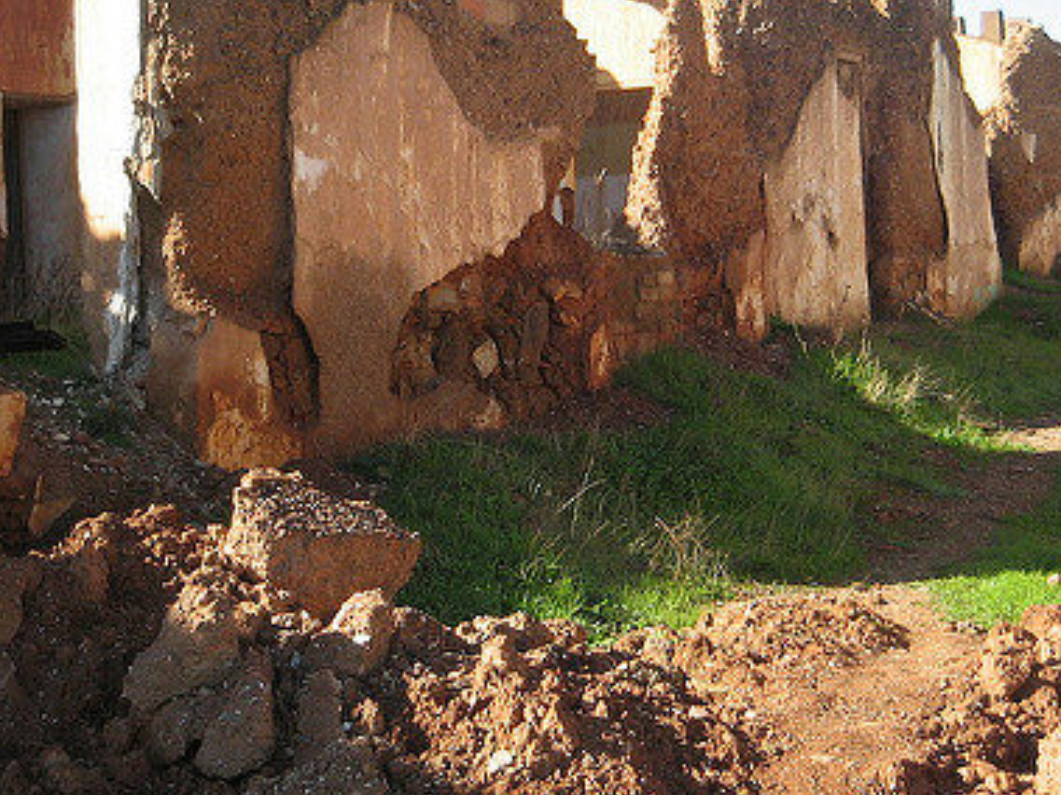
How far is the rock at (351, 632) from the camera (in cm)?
462.9
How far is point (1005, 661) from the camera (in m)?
5.682
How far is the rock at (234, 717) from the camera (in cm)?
412.1
